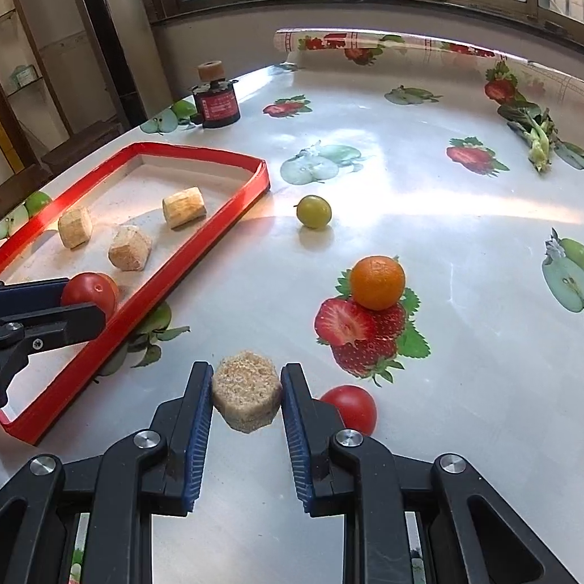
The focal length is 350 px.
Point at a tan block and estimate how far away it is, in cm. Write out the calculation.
Pixel: (247, 392)
Edges: (233, 355), (260, 428)
Size in the image = √((260 - 233)² + (428 - 355)²) = 78 px
Real size ≈ 2.5 cm
Depth = focal length · real size / size in the image = 350 · 2.5 / 78 = 11.2 cm
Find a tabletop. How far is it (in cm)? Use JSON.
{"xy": [489, 244], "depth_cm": 22.5}
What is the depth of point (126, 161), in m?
0.400
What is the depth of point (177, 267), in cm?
24.6
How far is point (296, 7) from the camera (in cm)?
115.7
